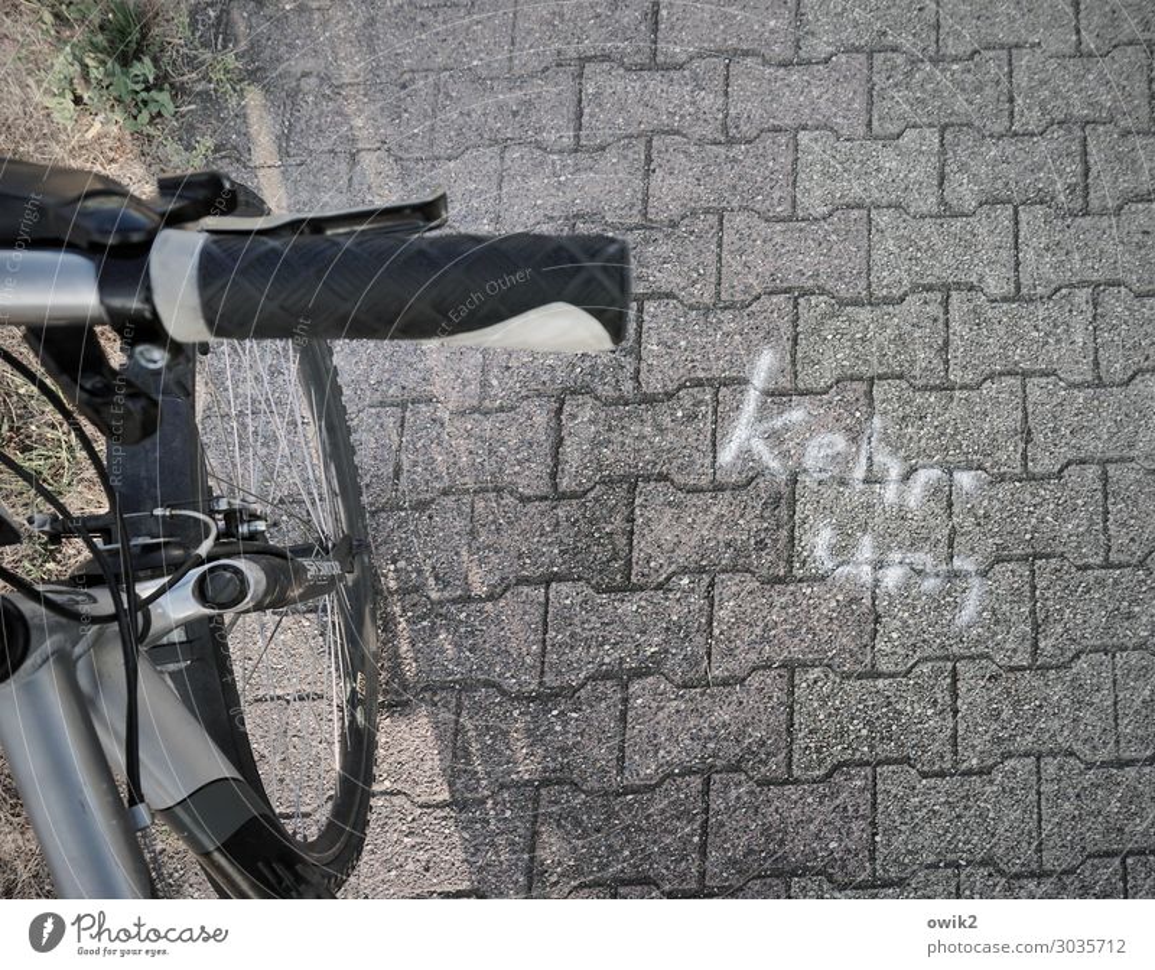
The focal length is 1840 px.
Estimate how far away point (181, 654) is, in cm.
177.4
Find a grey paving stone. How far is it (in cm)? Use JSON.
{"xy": [446, 848], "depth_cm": 218.6}
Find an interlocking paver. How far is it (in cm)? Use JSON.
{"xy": [706, 728], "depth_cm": 216.1}
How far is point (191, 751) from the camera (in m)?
1.674
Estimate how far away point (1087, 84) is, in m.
2.276
